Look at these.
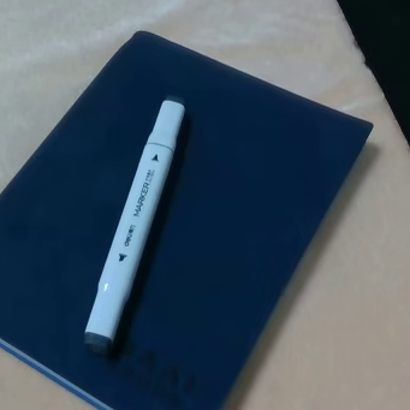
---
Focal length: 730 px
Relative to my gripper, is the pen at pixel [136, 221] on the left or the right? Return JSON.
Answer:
{"answer": "right"}
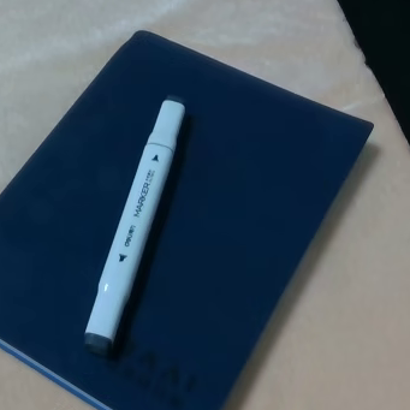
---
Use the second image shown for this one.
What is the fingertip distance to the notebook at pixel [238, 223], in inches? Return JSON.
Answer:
{"answer_in": 10.3}
